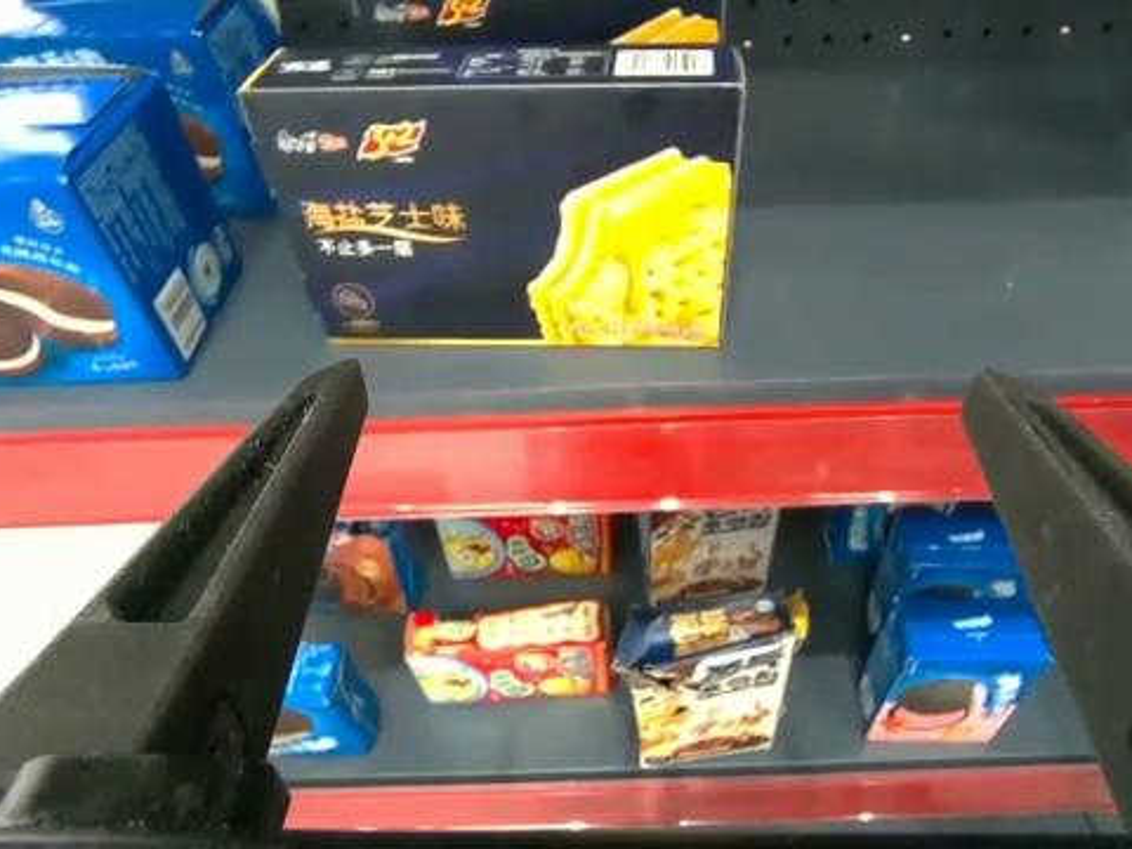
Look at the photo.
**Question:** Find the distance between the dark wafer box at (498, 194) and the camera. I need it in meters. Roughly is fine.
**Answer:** 0.24 m

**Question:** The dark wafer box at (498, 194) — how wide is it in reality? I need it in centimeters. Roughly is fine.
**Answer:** 10 cm

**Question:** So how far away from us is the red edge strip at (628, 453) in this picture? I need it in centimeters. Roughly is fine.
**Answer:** 27 cm

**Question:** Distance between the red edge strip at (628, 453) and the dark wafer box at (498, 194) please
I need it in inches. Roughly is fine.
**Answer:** 4 in

